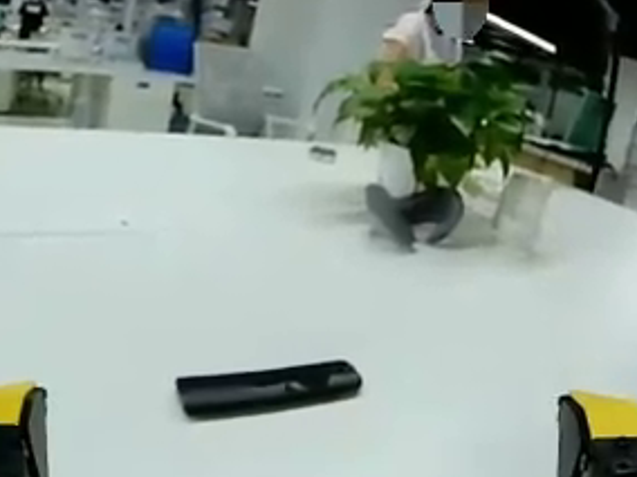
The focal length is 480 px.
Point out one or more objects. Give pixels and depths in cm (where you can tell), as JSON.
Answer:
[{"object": "person", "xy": [454, 21]}, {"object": "plant", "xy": [431, 122], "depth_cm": 74.9}, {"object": "slim black remote control", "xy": [270, 388], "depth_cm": 36.8}]

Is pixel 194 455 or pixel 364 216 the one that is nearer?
pixel 194 455

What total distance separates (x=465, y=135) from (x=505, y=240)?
0.236 meters

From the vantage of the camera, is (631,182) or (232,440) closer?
(232,440)

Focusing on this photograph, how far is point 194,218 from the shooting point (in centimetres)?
67.7

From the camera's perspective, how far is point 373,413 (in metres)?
0.382

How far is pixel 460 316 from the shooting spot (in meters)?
0.559

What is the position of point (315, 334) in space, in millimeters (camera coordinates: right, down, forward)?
(-3, 98, 475)

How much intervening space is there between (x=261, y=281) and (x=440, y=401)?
0.252m

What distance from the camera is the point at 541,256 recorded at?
802mm

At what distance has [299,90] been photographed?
2.535 metres

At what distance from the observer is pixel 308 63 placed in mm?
2478

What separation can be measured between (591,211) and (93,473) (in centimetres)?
134.5

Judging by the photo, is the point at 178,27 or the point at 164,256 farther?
the point at 178,27

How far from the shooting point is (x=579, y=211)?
1.177 meters

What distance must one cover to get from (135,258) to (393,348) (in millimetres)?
307

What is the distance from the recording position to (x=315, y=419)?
0.364 metres

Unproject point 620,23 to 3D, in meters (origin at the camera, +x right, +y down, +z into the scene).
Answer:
(1.390, -0.908, 1.669)
